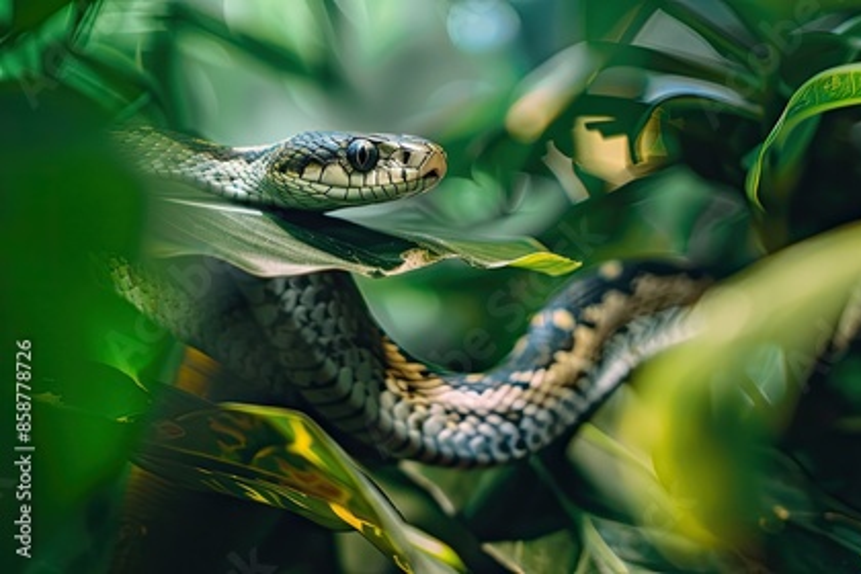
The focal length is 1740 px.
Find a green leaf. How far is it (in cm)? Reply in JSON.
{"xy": [324, 242], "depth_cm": 31.3}
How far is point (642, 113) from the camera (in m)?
0.351
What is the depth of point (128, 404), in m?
0.312
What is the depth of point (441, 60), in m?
0.343
